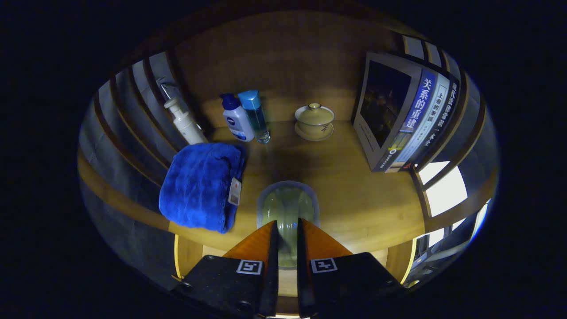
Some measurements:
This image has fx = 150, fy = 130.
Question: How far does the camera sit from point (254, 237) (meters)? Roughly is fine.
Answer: 0.10 meters

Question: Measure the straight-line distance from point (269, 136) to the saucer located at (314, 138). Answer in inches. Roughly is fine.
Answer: 4 inches

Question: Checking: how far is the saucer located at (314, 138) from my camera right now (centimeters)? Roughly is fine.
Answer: 31 centimeters

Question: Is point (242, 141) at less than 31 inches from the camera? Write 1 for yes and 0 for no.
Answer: 1

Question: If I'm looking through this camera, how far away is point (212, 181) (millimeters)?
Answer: 216 millimeters

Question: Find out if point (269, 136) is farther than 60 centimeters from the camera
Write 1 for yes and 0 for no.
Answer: 0

